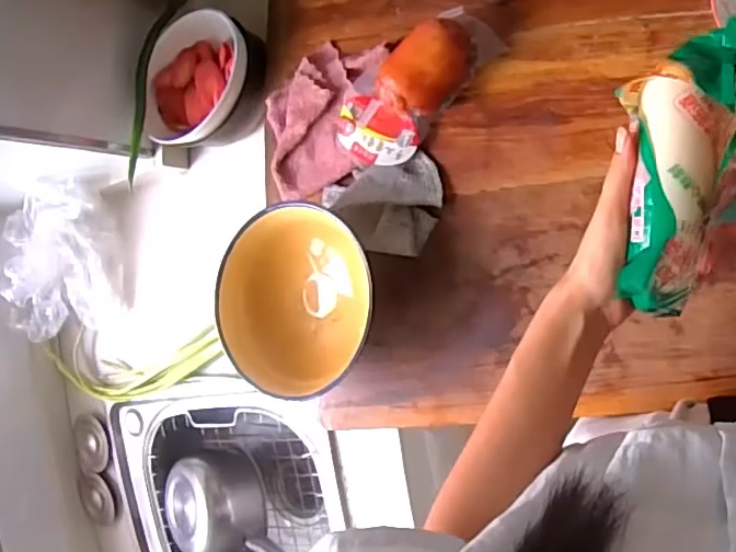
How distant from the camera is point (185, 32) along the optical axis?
73.9 cm

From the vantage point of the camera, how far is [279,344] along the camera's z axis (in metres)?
0.642

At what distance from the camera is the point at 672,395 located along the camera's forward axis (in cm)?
52.5

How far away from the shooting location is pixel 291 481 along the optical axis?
92.3 centimetres

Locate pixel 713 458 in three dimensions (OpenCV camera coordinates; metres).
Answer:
(0.161, 0.087, 0.279)

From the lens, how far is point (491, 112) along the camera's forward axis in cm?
61.0

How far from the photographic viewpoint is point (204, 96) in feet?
2.376

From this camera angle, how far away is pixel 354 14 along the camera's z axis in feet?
2.218

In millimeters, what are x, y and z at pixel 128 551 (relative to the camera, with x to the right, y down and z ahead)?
(-383, 368, 894)

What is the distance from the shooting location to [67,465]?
90.8 cm

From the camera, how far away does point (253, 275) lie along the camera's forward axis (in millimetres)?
649

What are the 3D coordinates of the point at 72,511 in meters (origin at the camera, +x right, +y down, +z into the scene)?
(-0.464, 0.306, 0.888)
